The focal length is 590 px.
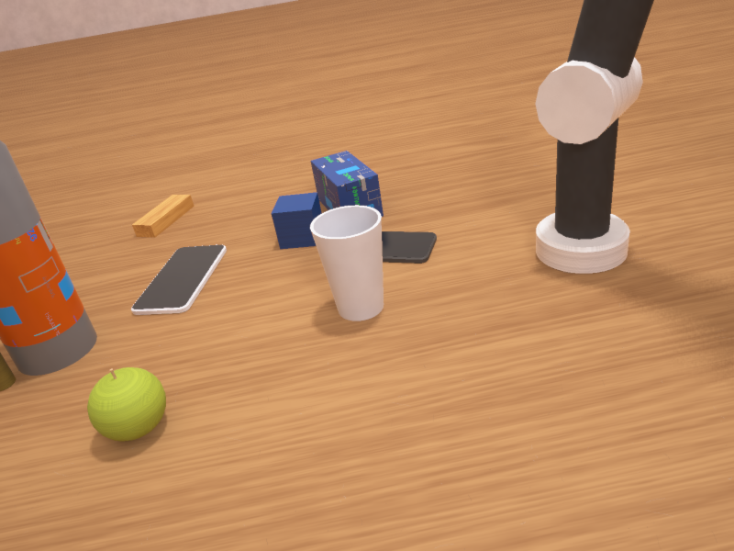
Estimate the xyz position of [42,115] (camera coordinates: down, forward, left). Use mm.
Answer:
(-474, 1746, 960)

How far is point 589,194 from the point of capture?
625 millimetres

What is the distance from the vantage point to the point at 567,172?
0.624 m

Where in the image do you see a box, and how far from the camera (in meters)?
[346,182], 0.809 meters

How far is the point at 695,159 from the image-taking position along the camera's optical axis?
34.10 inches

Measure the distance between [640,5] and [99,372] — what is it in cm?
63.7

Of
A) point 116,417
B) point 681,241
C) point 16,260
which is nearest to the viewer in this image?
point 116,417

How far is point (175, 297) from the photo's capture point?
724 mm

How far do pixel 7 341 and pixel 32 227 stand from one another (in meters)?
0.129

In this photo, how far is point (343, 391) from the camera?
55.2cm

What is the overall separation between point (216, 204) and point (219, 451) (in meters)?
0.556

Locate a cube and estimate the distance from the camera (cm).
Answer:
(295, 219), 78.5 cm

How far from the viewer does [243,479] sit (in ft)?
1.575

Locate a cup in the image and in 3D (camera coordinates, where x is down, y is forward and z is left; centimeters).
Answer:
(352, 259), at (-1.6, 59.3, 1.4)

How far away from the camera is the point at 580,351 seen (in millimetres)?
553

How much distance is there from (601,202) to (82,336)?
587 millimetres

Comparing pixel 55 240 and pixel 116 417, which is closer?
pixel 116 417

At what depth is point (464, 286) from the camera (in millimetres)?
670

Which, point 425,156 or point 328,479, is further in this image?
point 425,156

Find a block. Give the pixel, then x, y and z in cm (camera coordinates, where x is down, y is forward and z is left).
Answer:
(162, 216), at (-9.2, 91.5, 31.7)

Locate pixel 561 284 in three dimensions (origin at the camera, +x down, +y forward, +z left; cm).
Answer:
(1.0, 64.8, -21.3)
